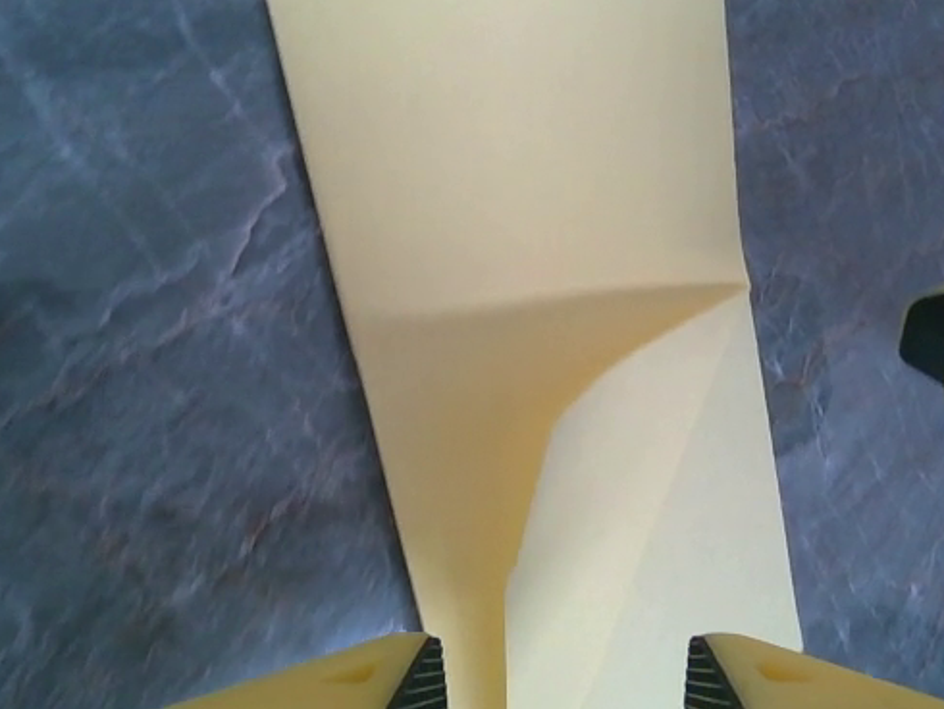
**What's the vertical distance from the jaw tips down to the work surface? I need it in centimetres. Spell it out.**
Four centimetres.

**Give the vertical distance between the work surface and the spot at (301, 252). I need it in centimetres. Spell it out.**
Zero centimetres.

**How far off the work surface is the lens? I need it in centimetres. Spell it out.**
Eleven centimetres.

